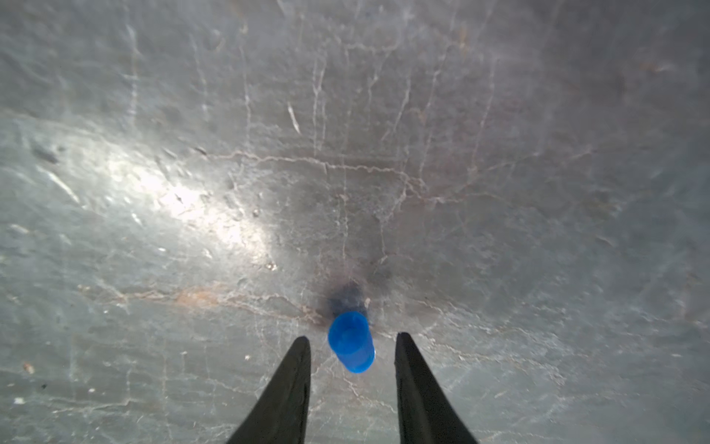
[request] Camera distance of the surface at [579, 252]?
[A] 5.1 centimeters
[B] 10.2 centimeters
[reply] B
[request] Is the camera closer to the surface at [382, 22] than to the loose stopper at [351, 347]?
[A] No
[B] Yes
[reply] B
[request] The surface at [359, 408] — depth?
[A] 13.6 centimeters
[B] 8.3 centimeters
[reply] A
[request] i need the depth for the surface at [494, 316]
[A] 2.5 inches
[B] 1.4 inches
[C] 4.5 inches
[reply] C
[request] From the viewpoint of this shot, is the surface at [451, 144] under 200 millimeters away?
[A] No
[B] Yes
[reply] B
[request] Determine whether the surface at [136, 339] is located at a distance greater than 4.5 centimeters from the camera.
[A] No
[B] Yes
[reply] B
